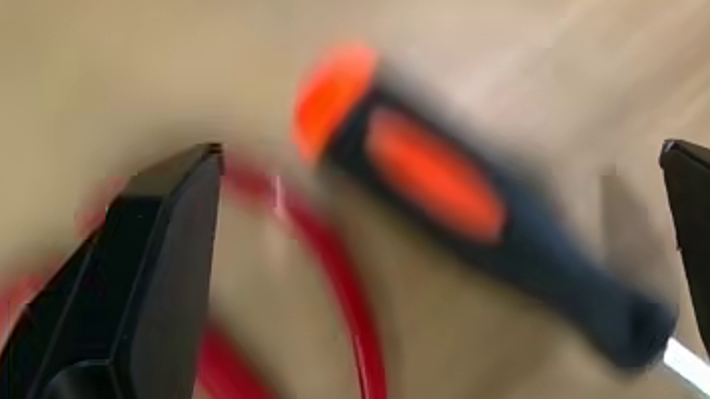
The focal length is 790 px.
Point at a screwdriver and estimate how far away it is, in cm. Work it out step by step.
Position in the image: (359, 124)
Opposite edges: (308, 78), (651, 362)
Apparent size = √((651 − 308)² + (362 − 78)²) = 445 px
True size ≈ 9.6 cm
Depth = focal length × true size ÷ apparent size = 790 × 9.6 ÷ 445 = 17.0 cm
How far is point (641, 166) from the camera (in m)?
0.169
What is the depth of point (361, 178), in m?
0.173
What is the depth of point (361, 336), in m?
0.170
